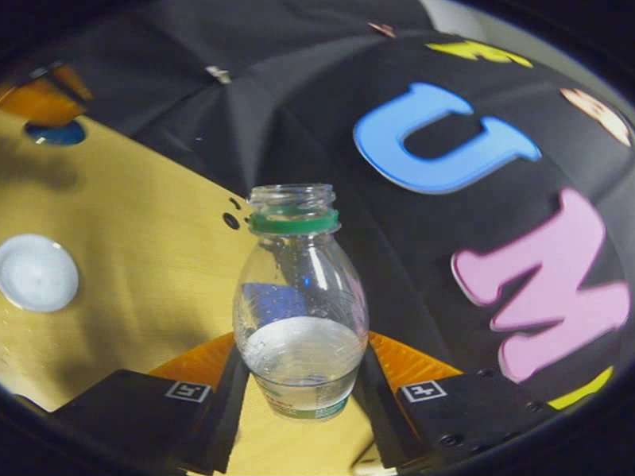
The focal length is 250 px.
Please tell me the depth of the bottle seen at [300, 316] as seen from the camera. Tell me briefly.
The distance between the lens and the bottle seen at [300, 316] is 92 mm.

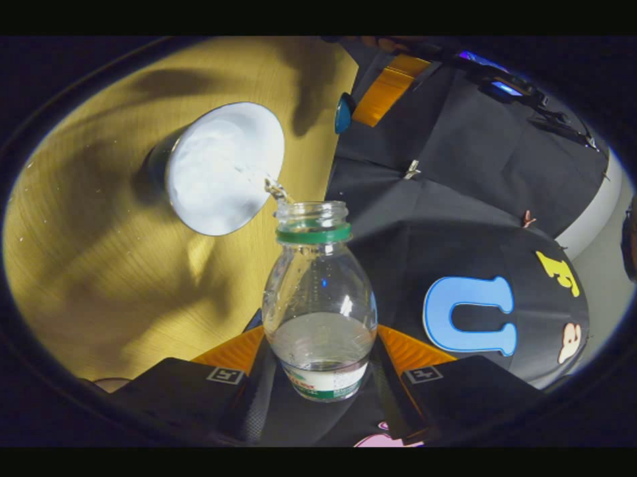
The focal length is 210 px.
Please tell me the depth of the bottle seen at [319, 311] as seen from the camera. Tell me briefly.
The distance between the lens and the bottle seen at [319, 311] is 88 mm.

